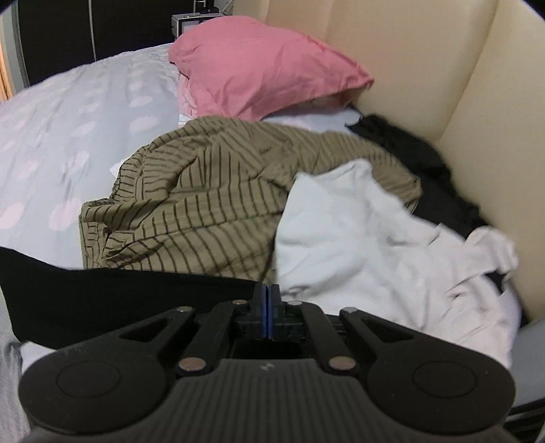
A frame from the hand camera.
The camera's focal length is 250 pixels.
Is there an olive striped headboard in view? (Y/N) N
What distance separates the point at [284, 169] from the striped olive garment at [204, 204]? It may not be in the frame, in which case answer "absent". 118 mm
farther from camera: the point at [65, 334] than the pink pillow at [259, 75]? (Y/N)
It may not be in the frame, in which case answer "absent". N
